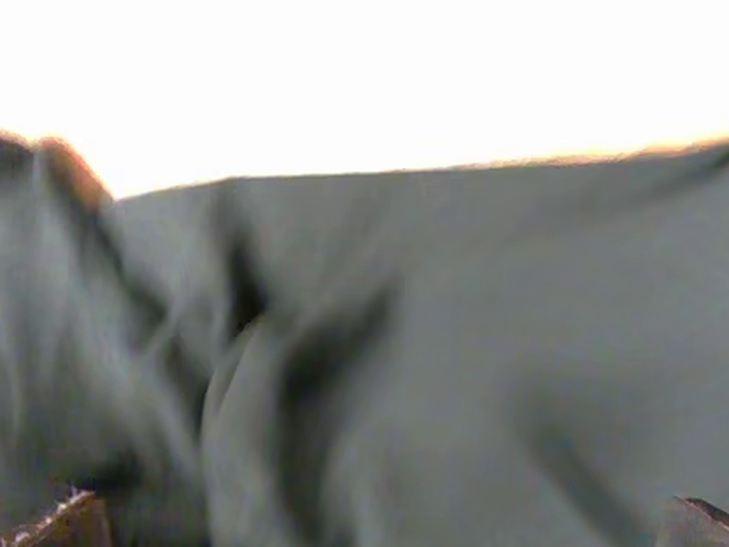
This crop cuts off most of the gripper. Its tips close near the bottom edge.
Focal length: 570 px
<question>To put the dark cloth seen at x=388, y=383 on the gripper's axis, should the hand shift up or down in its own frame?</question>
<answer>Down.</answer>
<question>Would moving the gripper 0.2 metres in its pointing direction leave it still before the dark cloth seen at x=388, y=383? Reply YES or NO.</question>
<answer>NO.</answer>
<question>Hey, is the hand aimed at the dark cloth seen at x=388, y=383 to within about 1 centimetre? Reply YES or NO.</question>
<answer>NO.</answer>
